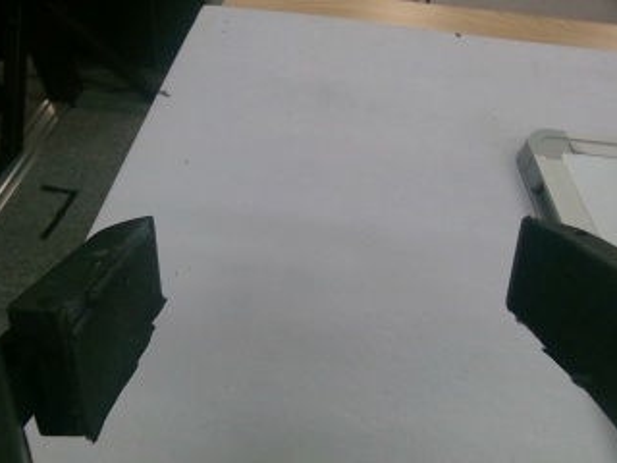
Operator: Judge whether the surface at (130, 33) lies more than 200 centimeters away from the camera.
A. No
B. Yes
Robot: A
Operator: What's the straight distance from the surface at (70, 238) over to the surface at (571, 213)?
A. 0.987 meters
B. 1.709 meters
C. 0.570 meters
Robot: A
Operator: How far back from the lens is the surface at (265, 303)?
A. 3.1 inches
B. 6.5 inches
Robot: B
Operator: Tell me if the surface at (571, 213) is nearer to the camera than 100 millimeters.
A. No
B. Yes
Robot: A
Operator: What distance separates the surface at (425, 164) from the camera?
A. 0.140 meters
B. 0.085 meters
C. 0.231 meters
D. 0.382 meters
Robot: C
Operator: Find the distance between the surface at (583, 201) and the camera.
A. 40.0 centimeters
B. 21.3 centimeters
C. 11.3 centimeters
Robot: B
